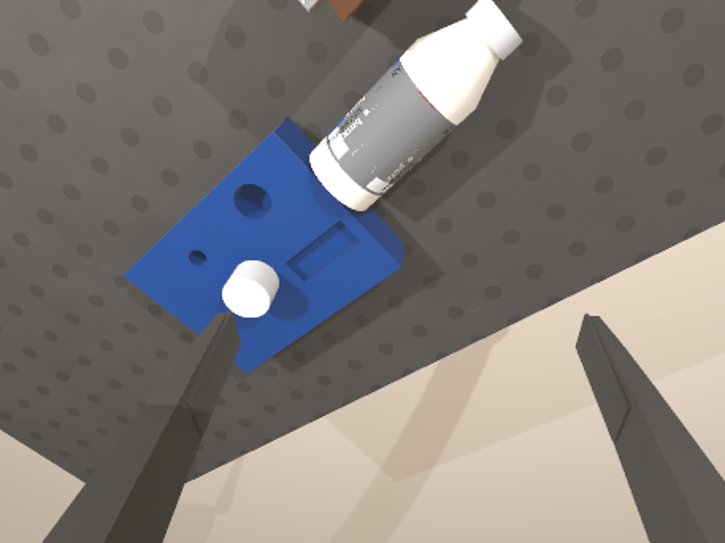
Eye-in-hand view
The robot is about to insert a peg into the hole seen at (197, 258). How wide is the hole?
Around 1.2 centimetres
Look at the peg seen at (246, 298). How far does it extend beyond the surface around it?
Around 2.2 centimetres
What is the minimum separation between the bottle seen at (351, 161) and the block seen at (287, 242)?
Around 0.4 centimetres
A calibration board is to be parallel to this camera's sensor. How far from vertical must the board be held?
Around 58°
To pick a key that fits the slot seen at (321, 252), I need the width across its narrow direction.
Around 1.9 centimetres
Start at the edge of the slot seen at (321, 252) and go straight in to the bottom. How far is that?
Around 0.7 centimetres
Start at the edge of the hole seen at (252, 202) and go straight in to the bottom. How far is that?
Around 1.6 centimetres
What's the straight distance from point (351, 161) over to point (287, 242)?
Around 7.6 centimetres
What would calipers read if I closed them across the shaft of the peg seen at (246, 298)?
Around 3.1 centimetres
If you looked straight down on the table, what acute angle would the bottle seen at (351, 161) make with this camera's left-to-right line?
Around 47°
